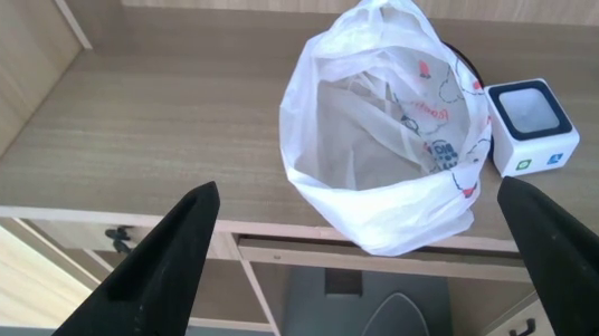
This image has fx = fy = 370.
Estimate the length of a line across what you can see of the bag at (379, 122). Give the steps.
Actual size ~ 29.2 cm
Endpoints: (306, 42), (471, 223)
Apparent size = sqrt((471 - 306)**2 + (223 - 42)**2) = 245 px
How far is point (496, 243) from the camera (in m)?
0.42
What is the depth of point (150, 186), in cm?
44.9
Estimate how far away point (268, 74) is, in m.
0.57
